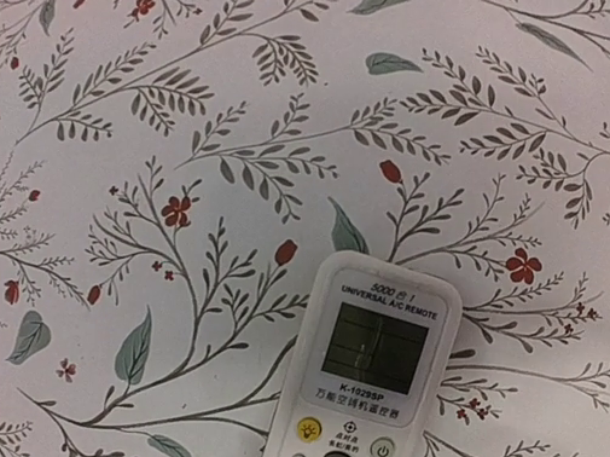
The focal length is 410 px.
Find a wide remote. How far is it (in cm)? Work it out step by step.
Position in the image: (354, 447)
Edge pixels: (276, 407), (413, 449)
Apparent span = sqrt((413 - 276)**2 + (449 - 407)**2) = 143 px
Physical span ~ 4.7 cm
Depth = focal length * physical span / apparent span = 410 * 4.7 / 143 = 13.5 cm
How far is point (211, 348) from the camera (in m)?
0.153
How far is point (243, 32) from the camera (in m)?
0.155
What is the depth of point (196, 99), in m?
0.155
